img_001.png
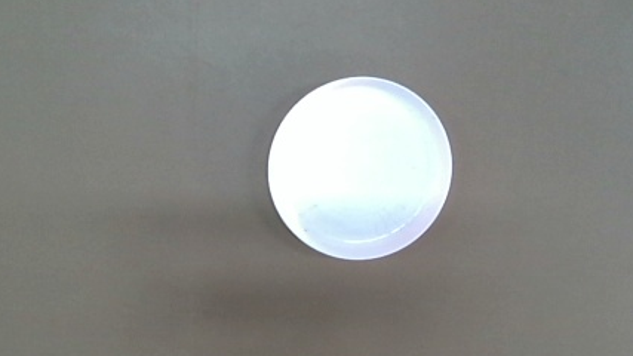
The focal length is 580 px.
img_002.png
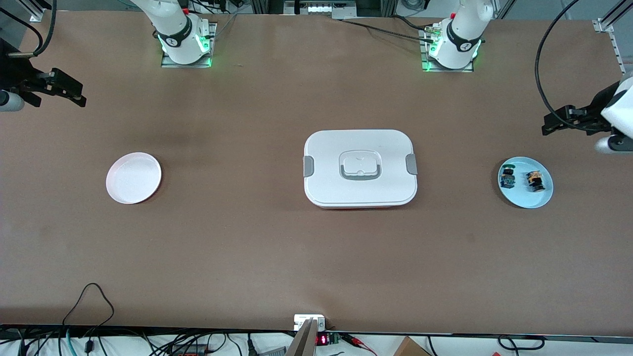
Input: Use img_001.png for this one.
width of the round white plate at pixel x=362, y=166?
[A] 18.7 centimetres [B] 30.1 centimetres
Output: A
